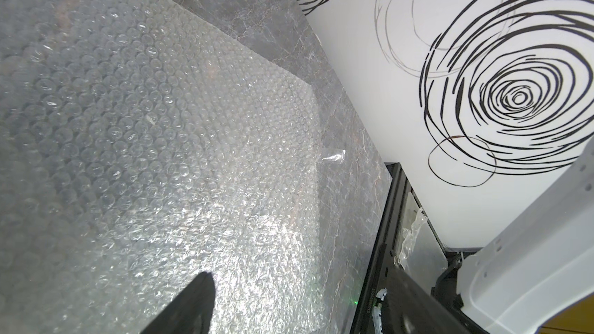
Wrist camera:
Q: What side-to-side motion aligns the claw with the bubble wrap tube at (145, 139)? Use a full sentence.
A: Taken left-right from the claw, the bubble wrap tube at (145, 139) is located 11.9 cm to the left.
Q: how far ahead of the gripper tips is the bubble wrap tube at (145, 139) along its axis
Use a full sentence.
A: The forward distance from the fingertips along the approach axis to the bubble wrap tube at (145, 139) is 10.0 cm.
